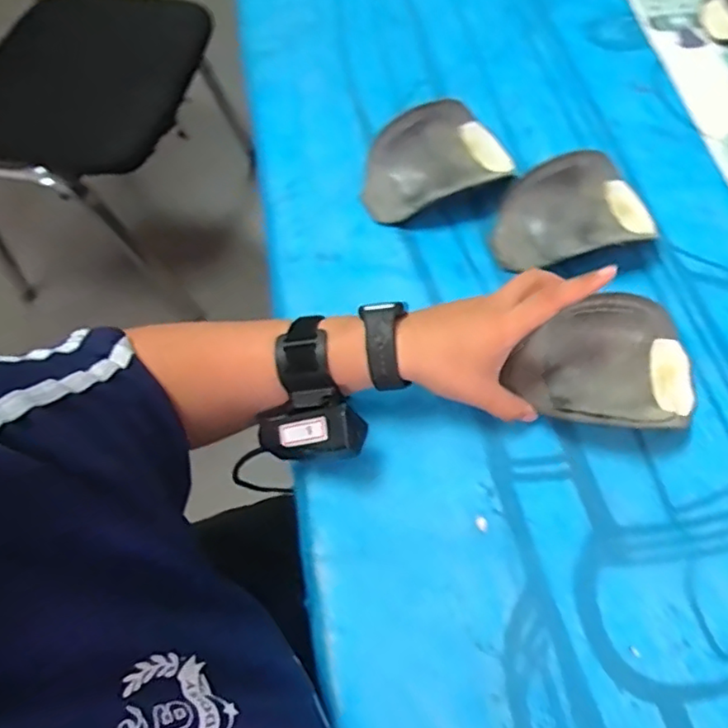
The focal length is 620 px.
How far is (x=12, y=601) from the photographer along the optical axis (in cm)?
23.0

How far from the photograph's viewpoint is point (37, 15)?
135.2 cm

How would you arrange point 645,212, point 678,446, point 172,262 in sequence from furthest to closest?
point 172,262
point 645,212
point 678,446

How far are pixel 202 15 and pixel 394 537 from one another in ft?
4.192

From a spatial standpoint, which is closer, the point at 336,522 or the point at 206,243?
the point at 336,522

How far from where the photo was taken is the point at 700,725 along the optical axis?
1.172ft

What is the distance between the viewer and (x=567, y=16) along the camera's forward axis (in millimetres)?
714

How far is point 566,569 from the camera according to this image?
0.408 m

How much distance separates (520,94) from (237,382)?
45.5 centimetres

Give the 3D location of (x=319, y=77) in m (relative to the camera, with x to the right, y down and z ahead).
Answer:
(-0.049, -0.325, 0.704)

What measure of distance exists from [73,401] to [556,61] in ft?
2.057

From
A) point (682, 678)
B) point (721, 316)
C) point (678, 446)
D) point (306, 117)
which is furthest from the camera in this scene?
point (306, 117)

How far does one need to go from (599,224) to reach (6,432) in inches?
18.79

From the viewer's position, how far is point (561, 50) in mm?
688

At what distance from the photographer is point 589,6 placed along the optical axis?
0.723m

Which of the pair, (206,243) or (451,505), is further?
(206,243)

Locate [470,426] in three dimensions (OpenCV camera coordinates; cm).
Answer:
(8.2, 4.7, 45.9)

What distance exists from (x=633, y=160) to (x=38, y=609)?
0.600 m

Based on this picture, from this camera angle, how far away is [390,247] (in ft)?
1.830

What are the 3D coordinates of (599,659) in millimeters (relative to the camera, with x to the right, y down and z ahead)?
(150, 189, 380)

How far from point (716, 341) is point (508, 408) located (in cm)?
20.6

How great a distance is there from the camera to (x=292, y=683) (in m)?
0.341
